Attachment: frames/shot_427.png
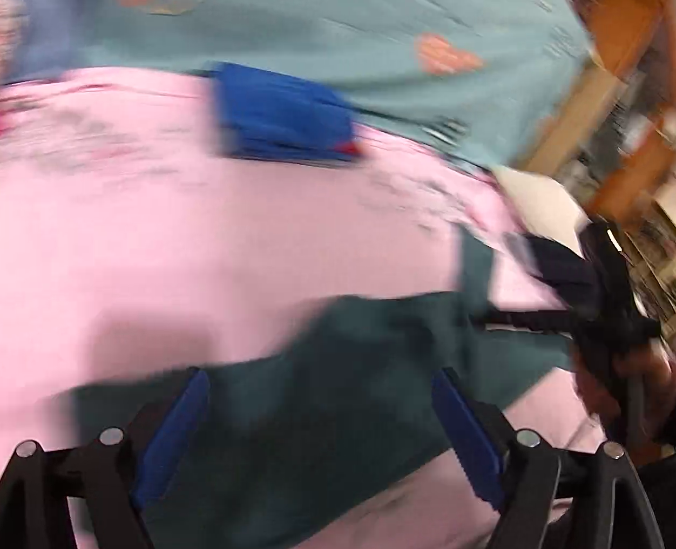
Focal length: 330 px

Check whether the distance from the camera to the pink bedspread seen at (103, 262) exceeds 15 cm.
yes
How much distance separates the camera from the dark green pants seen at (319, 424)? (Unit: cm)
That's 22.5 cm.
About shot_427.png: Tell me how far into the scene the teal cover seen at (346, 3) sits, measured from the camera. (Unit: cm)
The camera is 43.9 cm from the teal cover seen at (346, 3).
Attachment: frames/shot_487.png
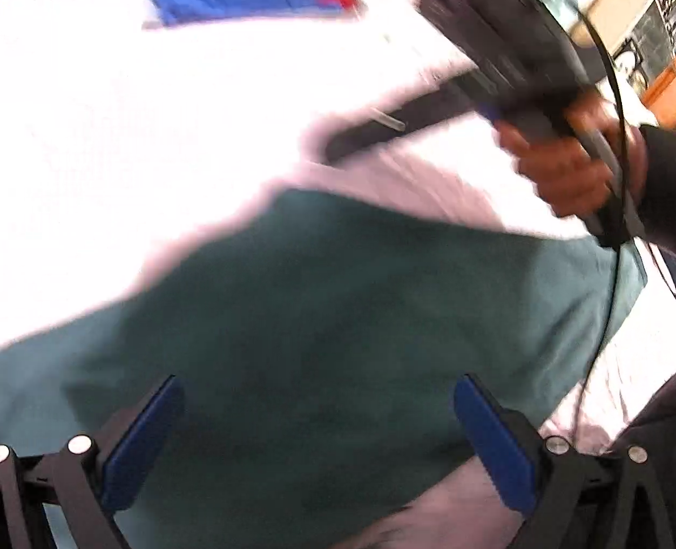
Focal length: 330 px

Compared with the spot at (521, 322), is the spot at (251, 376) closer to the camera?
yes
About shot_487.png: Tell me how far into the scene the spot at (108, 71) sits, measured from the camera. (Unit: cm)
It's roughly 18.9 cm from the lens.
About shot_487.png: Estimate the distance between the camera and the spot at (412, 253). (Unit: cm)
19.9 cm, roughly.
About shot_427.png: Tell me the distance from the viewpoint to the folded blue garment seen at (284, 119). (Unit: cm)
The folded blue garment seen at (284, 119) sits about 40.9 cm away.
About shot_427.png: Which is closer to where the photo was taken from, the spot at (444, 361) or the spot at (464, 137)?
The spot at (444, 361) is closer to the camera.
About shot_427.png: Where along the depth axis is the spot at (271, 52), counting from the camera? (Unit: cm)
47.8 cm from the camera.
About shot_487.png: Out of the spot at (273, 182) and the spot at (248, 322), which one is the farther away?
The spot at (273, 182) sits farther back.
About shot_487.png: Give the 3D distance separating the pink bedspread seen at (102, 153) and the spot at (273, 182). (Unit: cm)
It's about 11.9 cm.
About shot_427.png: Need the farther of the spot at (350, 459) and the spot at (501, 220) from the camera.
That would be the spot at (501, 220).
